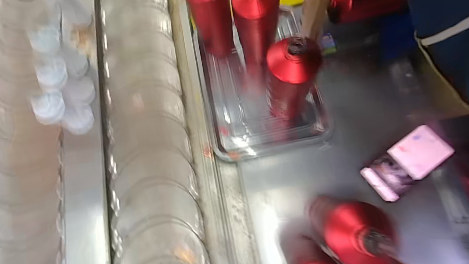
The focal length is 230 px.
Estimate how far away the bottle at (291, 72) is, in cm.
41.1
